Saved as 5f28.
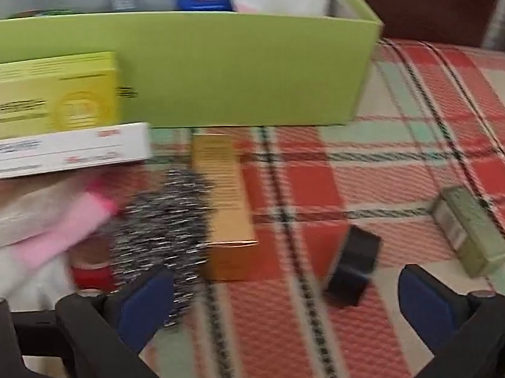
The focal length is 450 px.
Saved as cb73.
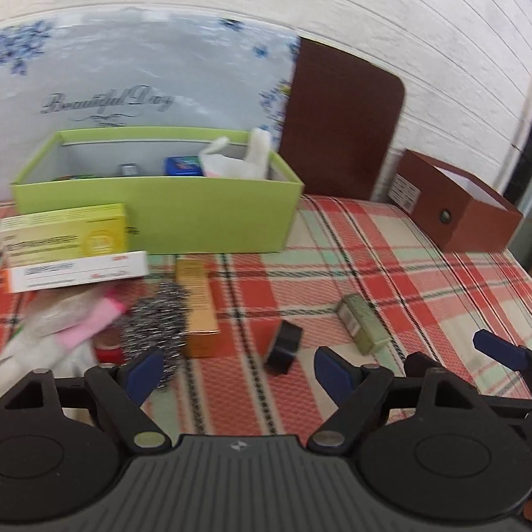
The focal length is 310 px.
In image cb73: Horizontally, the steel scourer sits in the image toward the left.
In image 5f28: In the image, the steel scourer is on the left.
